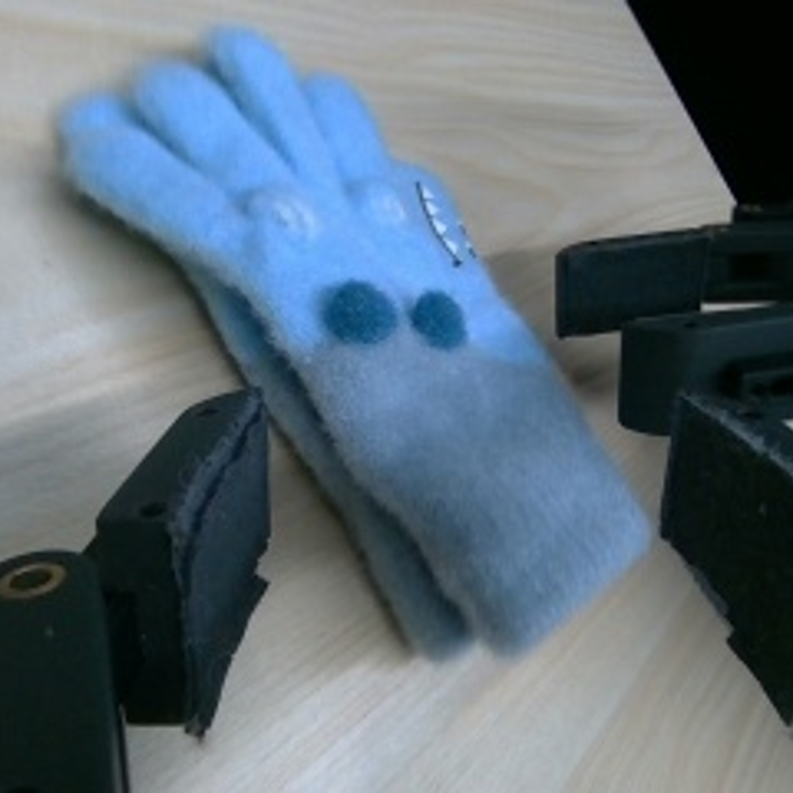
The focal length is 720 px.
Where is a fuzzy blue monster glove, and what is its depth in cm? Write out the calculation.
Pixel: (232, 156)
Endpoints: (169, 63), (574, 613)
Size in pixels = √((574 - 169)² + (613 - 63)²) = 683 px
True size ≈ 12.7 cm
Depth = focal length × true size / size in pixels = 720 × 12.7 / 683 = 13.4 cm
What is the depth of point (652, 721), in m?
0.178
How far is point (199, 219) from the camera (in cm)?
12.2
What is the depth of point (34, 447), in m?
0.106
